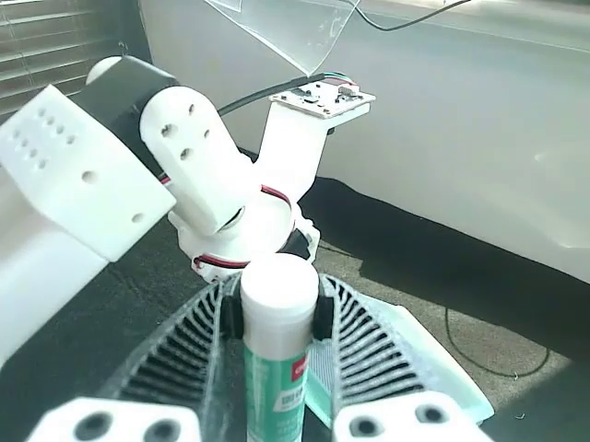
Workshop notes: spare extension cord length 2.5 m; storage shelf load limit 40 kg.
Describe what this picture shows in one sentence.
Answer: A gripper with black ridged fingers holds a green tube with a white cap, with a white robot arm and a pale wall behind it.
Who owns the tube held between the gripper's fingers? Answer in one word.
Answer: Unknown
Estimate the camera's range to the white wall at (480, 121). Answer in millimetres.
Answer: Around 445 millimeters.
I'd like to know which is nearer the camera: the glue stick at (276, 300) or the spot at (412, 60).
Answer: It looks like the glue stick at (276, 300) is nearer.
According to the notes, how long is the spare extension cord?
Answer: The spare extension cord is 2.5 m long.
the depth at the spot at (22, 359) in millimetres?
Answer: 423 millimeters, roughly.
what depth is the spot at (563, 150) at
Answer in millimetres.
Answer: 413 millimeters.
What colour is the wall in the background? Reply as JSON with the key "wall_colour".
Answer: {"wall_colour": "white"}
